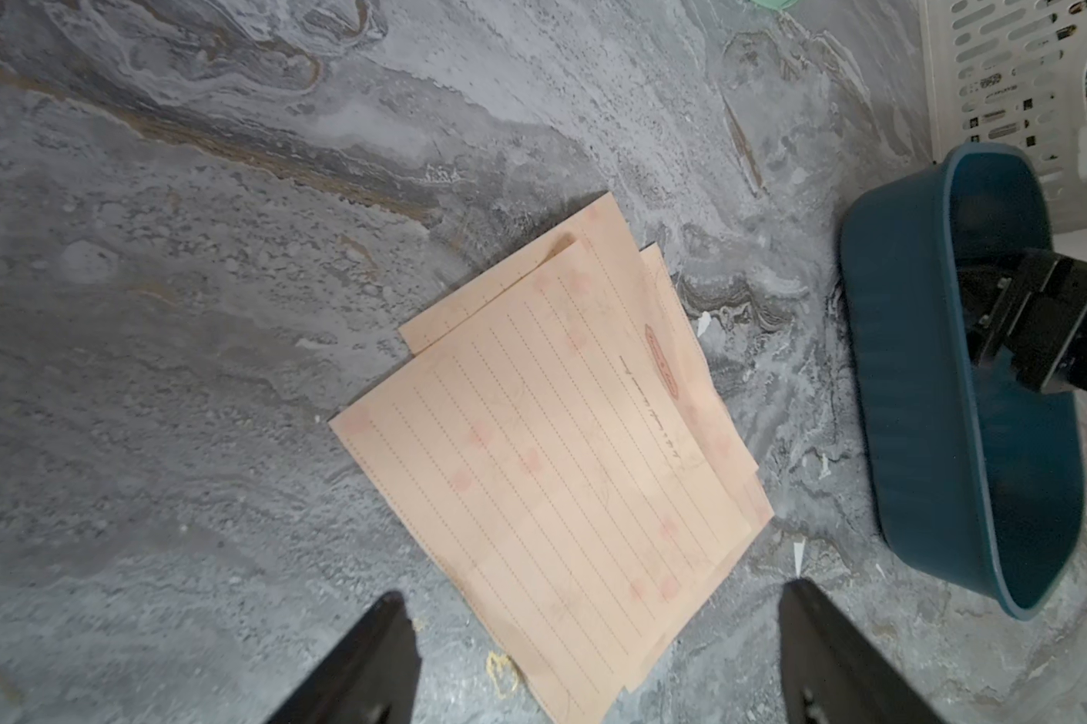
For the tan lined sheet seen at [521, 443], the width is 4.2 inches.
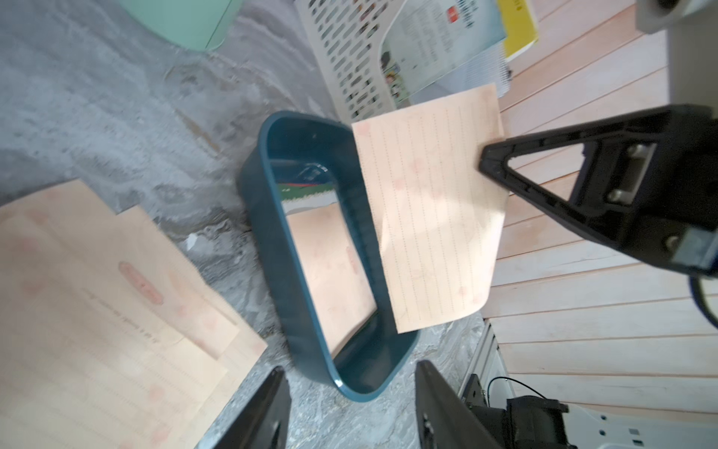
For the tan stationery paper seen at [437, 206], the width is 3.4 inches.
